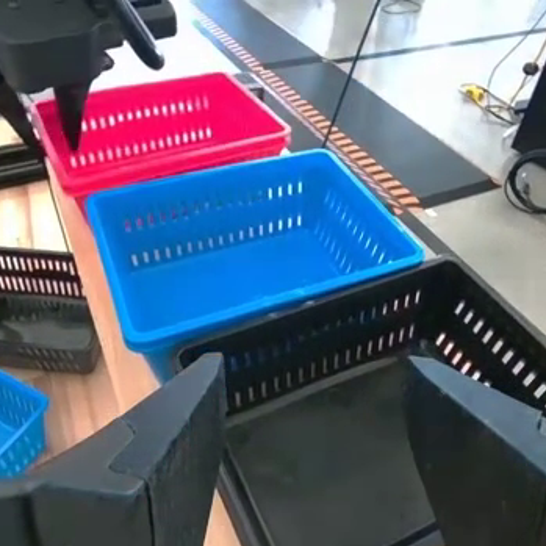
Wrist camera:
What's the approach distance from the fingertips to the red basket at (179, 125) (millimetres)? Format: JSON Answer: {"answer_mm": 323}
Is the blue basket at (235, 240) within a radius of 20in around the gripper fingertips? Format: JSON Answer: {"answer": true}
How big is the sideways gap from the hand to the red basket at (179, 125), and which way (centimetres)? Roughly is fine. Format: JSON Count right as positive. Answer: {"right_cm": -9}
